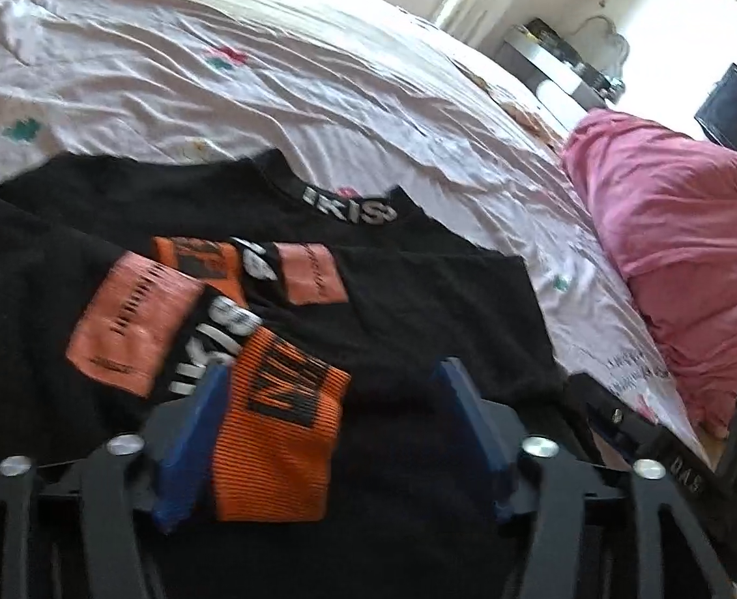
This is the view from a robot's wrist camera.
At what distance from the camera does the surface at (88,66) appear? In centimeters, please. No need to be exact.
26 centimeters.
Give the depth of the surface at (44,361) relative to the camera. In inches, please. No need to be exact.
5 inches.
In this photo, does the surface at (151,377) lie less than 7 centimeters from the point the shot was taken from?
Nope.
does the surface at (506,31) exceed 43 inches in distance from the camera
Yep.
